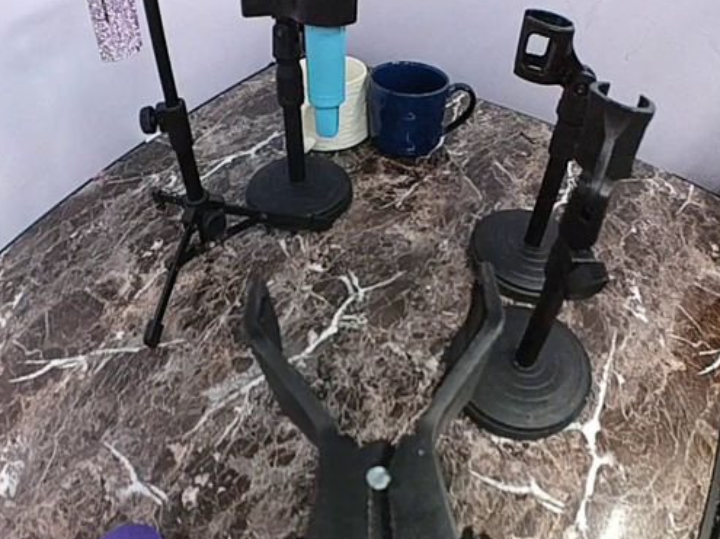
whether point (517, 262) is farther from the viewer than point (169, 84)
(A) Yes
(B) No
A
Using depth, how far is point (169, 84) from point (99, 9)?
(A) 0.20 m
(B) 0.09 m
B
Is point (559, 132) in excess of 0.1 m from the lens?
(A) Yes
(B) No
A
